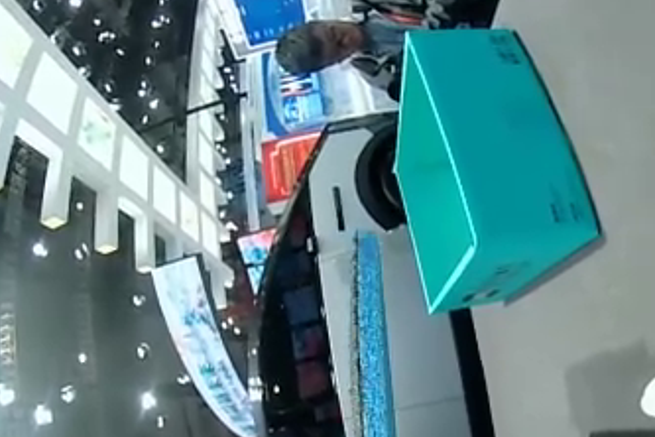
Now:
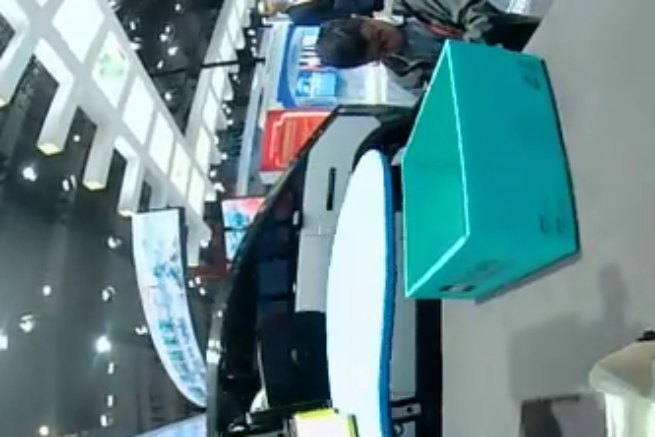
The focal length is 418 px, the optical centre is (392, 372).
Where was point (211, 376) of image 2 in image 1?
[258, 413]
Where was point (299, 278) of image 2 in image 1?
[326, 301]
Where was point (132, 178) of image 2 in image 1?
[143, 234]
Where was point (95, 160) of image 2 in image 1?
[102, 224]
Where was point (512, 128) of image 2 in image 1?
[499, 113]
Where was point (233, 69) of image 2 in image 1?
[218, 110]
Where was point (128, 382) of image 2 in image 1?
[180, 432]
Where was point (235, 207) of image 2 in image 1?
[251, 243]
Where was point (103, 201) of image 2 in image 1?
[119, 263]
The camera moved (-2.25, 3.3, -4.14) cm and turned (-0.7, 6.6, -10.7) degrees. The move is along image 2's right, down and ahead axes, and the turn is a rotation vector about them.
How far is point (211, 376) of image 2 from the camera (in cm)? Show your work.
Same point in image 1: (258, 413)
Lens distortion: too large to triangulate
Depth: about 261.6 cm
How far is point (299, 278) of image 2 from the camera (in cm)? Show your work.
Same point in image 1: (326, 301)
Lens distortion: small
Without the rotation = (326, 301) rotated by (0.7, -6.6, 10.7) degrees = (291, 278)
Parallax in x = 291 - 299 = -8 px, too small to triangulate
Depth: about 263.4 cm
